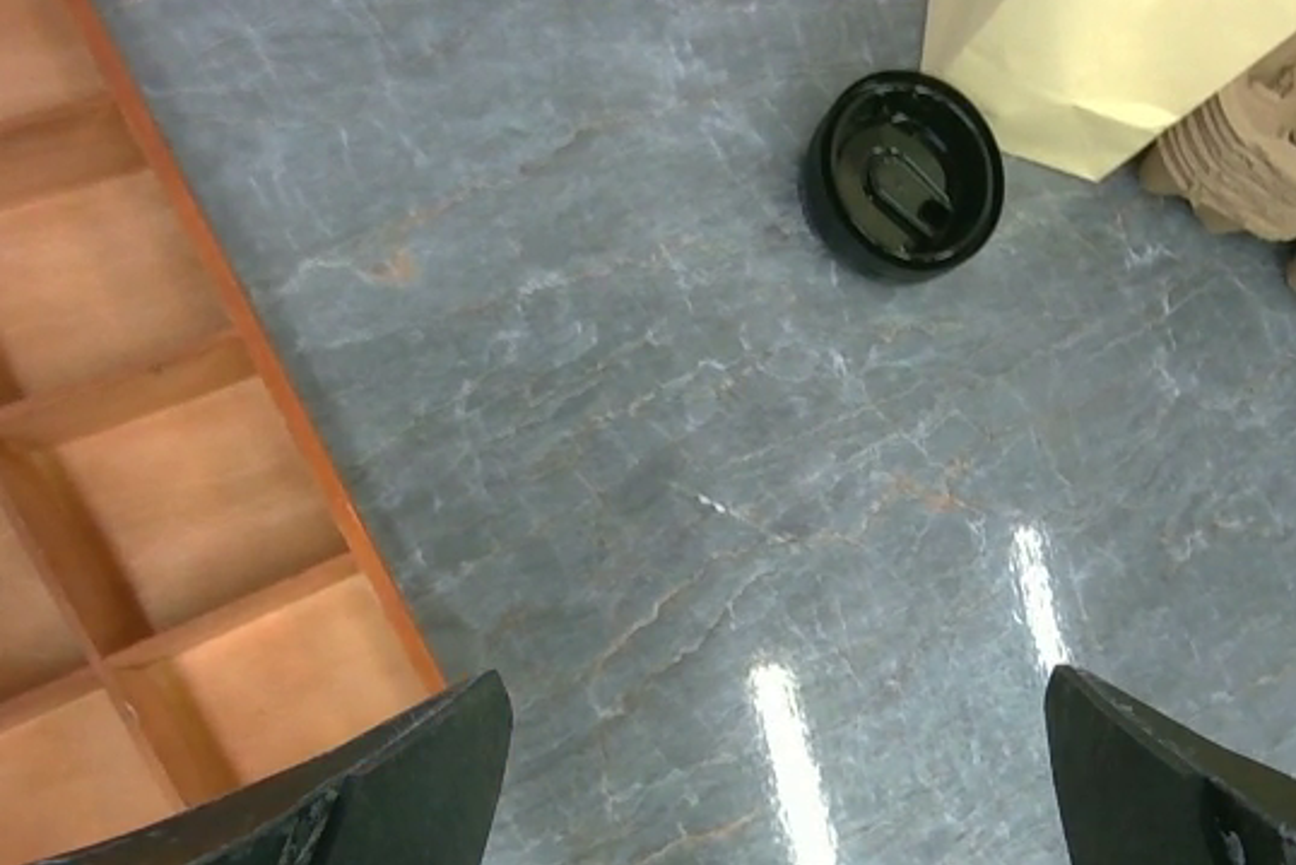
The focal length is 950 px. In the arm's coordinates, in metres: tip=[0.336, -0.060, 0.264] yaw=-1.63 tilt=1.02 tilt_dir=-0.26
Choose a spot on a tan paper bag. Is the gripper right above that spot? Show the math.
Tan paper bag: at (1077, 78)
Going straight down, the gripper lands at: (593, 686)
Offset right in the picture ≈ 0.195 m
Offset up in the picture ≈ 0.261 m
Picture right, in the arm's axes = (cos(yaw), sin(yaw)) = (cos(-1.63), sin(-1.63)) = (-0.059, -0.998)
Picture up, in the arm's axes = (-sin(yaw), cos(yaw)) = (0.998, -0.059)
Move = offset right · picture right + offset up · picture up = 0.195 · (-0.059, -0.998) + 0.261 · (0.998, -0.059) = (0.249, -0.210) m
New position = tip + move = (0.336, -0.060) + (0.249, -0.210) = (0.585, -0.270) m
Length of the move = √(0.249² + (-0.210)²) = 0.326 m
Lined up (within 0.02 m)? 0.326 ≥ 0.02, so no
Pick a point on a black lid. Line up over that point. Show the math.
Black lid: at (902, 162)
Going straight down, the gripper lands at: (593, 686)
Offset right in the picture ≈ 0.133 m
Offset up in the picture ≈ 0.238 m
Picture right, in the arm's axes = (cos(yaw), sin(yaw)) = (cos(-1.63), sin(-1.63)) = (-0.059, -0.998)
Picture up, in the arm's axes = (-sin(yaw), cos(yaw)) = (0.998, -0.059)
Move = offset right · picture right + offset up · picture up = 0.133 · (-0.059, -0.998) + 0.238 · (0.998, -0.059) = (0.230, -0.147) m
New position = tip + move = (0.336, -0.060) + (0.230, -0.147) = (0.566, -0.207) m
Length of the move = √(0.230² + (-0.147)²) = 0.273 m
Lined up before the move (within 0.02 m)? 0.273 ≥ 0.02, so no
